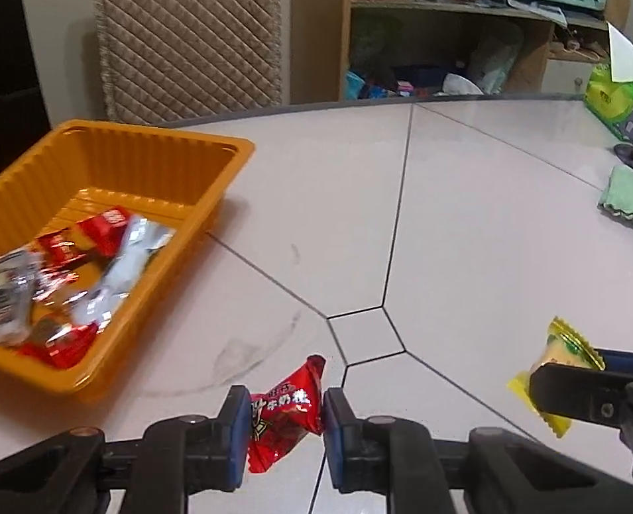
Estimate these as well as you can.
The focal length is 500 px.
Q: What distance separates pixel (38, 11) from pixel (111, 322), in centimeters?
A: Approximately 123.5 cm.
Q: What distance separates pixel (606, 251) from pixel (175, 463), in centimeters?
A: Approximately 48.4 cm.
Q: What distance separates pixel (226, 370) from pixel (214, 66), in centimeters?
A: Approximately 96.0 cm.
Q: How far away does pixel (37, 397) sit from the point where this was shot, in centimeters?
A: Roughly 29.3 cm from the viewpoint.
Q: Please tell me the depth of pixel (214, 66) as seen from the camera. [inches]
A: About 43.4 in from the camera.
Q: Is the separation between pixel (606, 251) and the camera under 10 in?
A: No.
